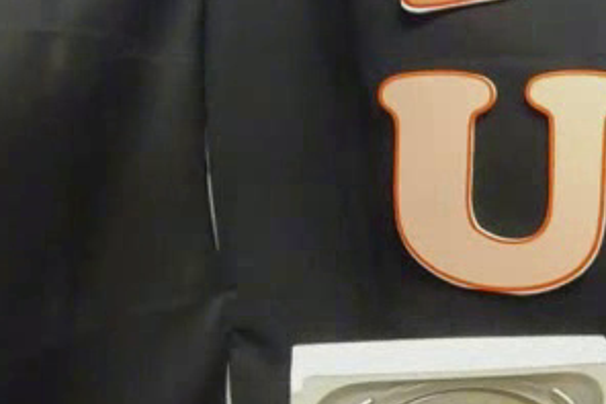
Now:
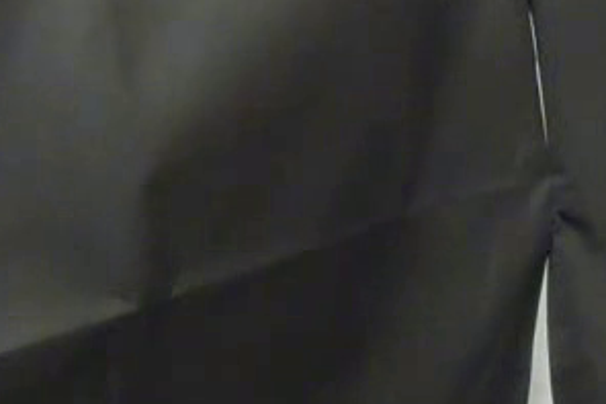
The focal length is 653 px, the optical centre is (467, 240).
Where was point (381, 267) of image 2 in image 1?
[43, 389]
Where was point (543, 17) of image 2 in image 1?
[215, 128]
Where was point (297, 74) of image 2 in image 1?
out of view
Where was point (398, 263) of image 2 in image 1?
[60, 384]
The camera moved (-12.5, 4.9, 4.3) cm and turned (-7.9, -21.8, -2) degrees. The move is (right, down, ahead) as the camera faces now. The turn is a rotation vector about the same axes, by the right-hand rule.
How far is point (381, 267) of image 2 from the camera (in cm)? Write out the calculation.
Match in image 1: (43, 389)
Lens distortion: too large to triangulate
Depth by eye ≈ 73.0 cm
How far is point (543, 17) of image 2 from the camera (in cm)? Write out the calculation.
Match in image 1: (215, 128)
Lens distortion: too large to triangulate
Depth by eye ≈ 93.6 cm
